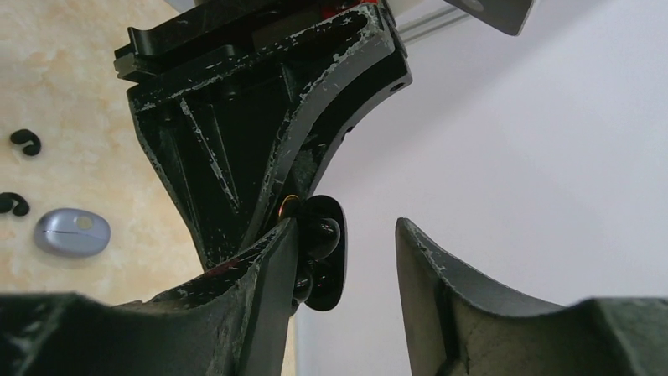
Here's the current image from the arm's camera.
remaining gripper advance to the grey oval pod? (in millimetres) No need to be exact. Number only.
=> 105
How far to the side of the end effector does the grey oval pod lie? (in millimetres) No need to be exact.
=> left 273
